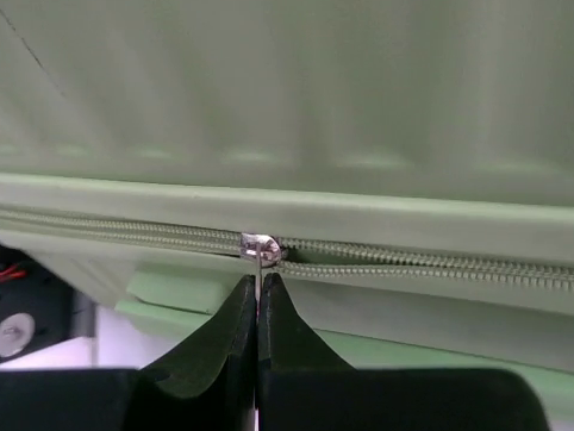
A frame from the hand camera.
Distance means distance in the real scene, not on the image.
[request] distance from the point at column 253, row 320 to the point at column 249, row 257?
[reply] The distance is about 42 mm.
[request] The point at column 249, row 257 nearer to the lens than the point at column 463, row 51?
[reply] no
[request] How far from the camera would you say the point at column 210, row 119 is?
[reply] It's about 115 mm away.
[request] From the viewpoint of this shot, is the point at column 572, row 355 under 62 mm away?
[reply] no
